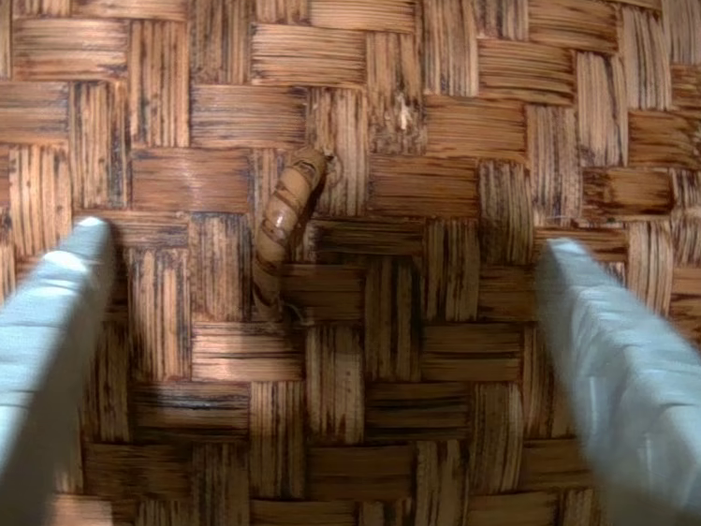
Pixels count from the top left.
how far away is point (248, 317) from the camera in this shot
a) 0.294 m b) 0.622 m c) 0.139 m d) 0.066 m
c
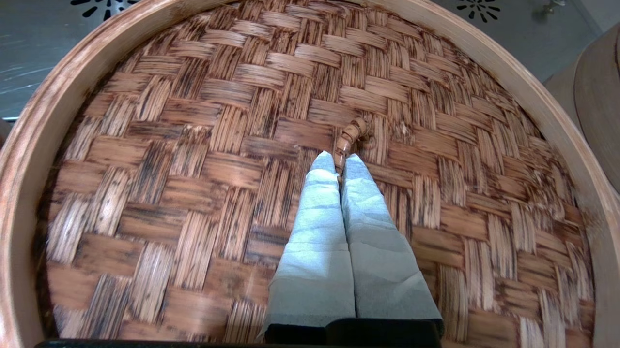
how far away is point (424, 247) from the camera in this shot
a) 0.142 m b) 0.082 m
a
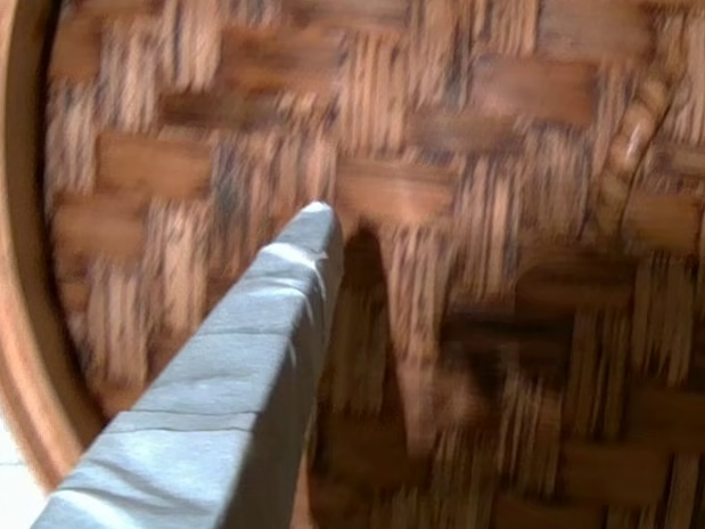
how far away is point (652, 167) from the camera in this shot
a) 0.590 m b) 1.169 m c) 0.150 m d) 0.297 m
c
